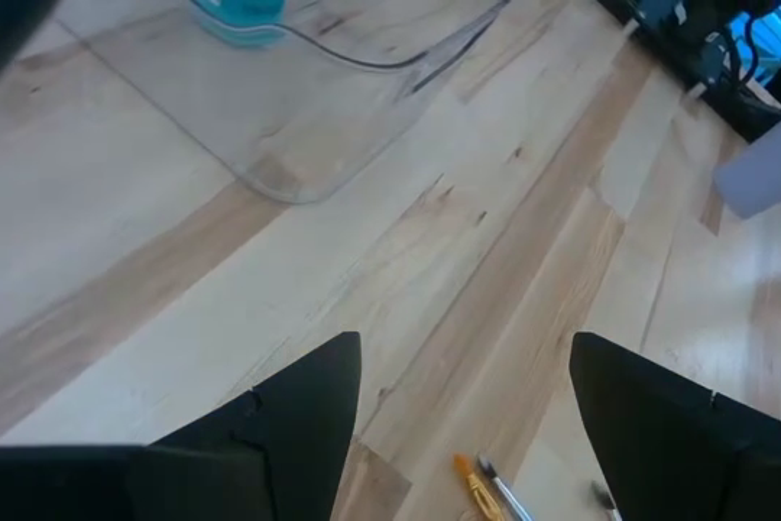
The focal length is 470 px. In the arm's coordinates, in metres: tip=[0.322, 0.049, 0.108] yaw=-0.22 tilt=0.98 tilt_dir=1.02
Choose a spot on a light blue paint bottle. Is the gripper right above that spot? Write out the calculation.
Light blue paint bottle: pixel (230, 22)
Spot straight below the gripper: (338, 443)
Error right in the image ≈ -0.093 m
Error up in the image ≈ 0.218 m
Image right, in the arm's axes = (cos(yaw), sin(yaw)) = (cos(-0.22), sin(-0.22)) = (0.976, -0.218)
Image up, in the arm's axes = (-sin(yaw), cos(yaw)) = (0.218, 0.976)
Move = error right × image right + error up × image up = -0.093 × (0.976, -0.218) + 0.218 × (0.218, 0.976) = (-0.043, 0.233) m
Goal = tip + move = (0.322, 0.049) + (-0.043, 0.233) = (0.279, 0.282) m
Length of the move = √((-0.043)² + 0.233²) = 0.237 m
Lined up (within 0.02 m)? 0.237 ≥ 0.02, so no
